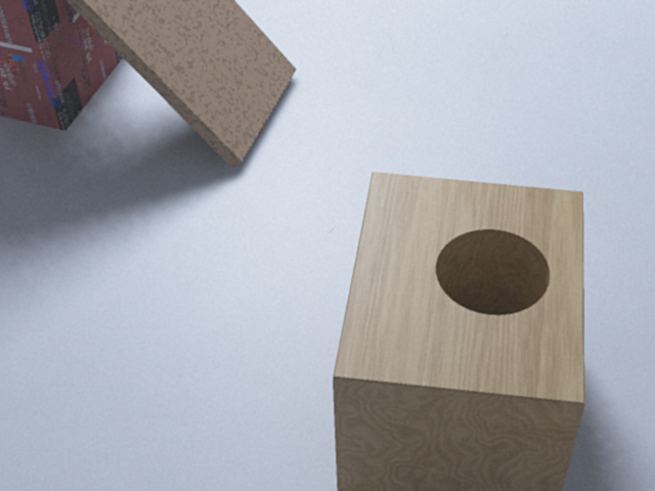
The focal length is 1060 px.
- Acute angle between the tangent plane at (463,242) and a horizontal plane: 90 deg
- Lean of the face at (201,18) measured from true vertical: 41 deg
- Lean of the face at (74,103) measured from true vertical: 0 deg
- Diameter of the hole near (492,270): 35 mm
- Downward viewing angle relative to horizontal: 47 deg
